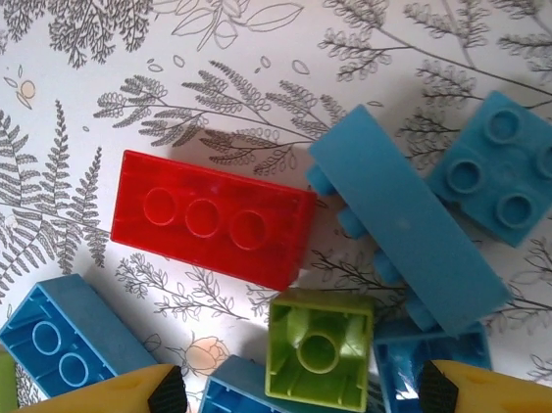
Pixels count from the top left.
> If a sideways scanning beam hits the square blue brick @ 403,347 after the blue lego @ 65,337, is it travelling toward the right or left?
right
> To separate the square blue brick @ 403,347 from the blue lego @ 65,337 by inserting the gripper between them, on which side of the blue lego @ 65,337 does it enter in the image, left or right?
right
